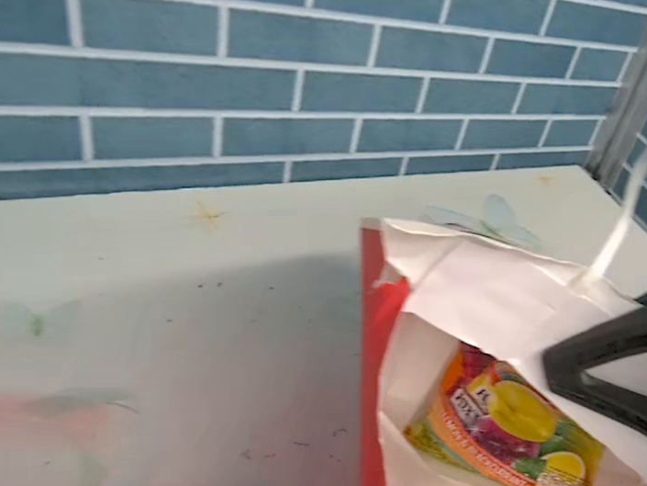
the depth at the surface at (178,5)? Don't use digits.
five hundred six millimetres
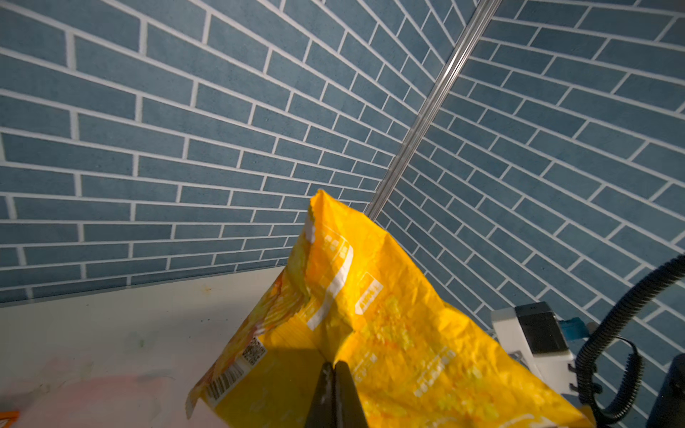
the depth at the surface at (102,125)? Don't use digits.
three hundred twenty-three millimetres
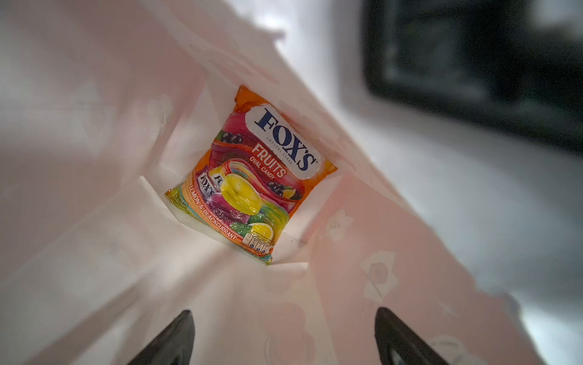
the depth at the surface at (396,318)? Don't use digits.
eighty millimetres
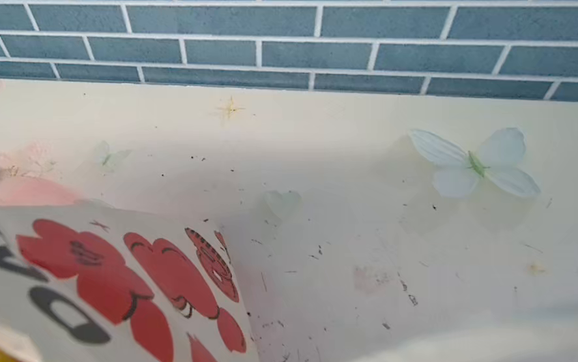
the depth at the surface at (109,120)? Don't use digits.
four hundred eighty-nine millimetres
